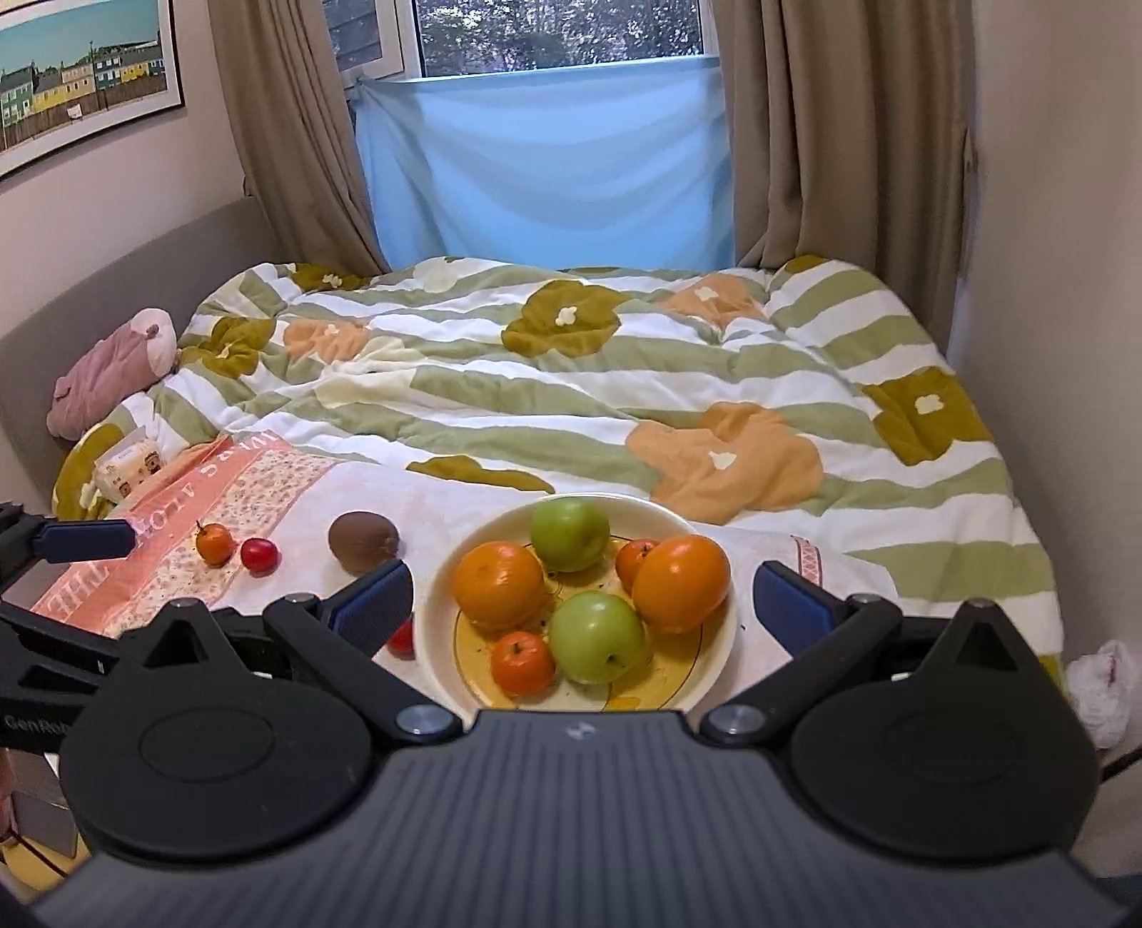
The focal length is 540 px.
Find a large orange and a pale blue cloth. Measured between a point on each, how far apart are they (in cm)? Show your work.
Large orange: at (684, 578), depth ≈ 28.5 cm
Pale blue cloth: at (592, 165), depth ≈ 138.1 cm
Gap in the image plane ≈ 85.5 cm
Depth gap = 138.1 - 28.5 = 109.6 cm
Total distance = √(gap in the image plane² + depth gap²) = √(85.5² + 109.6²) = 139.0 cm
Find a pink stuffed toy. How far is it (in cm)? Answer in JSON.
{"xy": [136, 355], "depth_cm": 89.6}
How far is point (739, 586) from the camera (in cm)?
35.1
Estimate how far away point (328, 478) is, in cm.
49.7
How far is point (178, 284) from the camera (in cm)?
117.1
